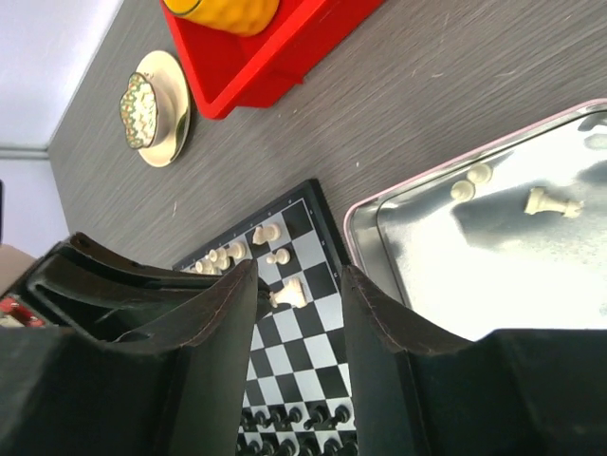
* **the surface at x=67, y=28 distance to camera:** 594 millimeters.
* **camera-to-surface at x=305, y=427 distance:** 389 millimeters.
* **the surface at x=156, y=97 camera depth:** 456 millimeters.
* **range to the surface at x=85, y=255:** 206 millimeters.
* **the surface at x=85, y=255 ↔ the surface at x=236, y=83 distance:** 182 millimeters.
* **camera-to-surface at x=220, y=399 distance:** 86 millimeters.
